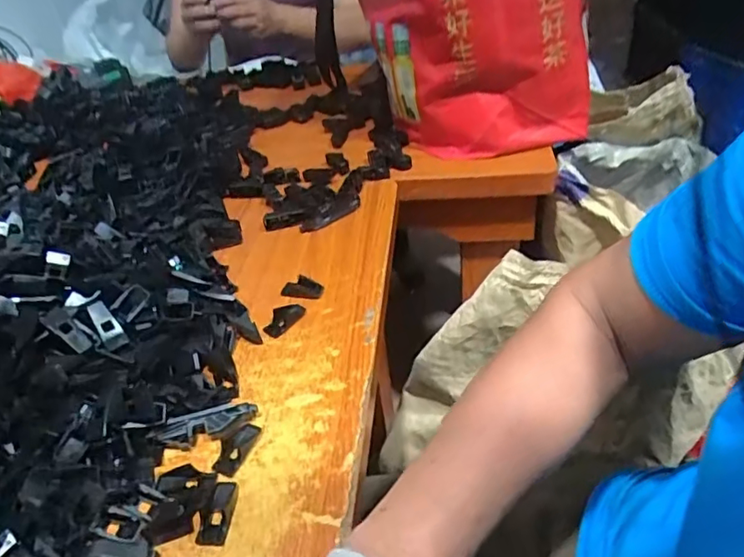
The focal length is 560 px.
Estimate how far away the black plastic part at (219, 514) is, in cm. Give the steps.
Edges: (224, 481), (208, 546)
Actual size ≈ 4.4 cm
Size in the image = sqrt((224 - 208)^2 + (546 - 481)^2) = 67 px
Distance from the camera = focal length * actual size / size in the image = 560 * 4.4 / 67 = 36.8 cm
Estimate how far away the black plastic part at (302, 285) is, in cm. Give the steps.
Edges: (283, 286), (324, 290)
Actual size ≈ 4.0 cm
Size in the image = sqrt((324 - 283)^2 + (290 - 286)^2) = 41 px
Distance from the camera = focal length * actual size / size in the image = 560 * 4.0 / 41 = 54.6 cm
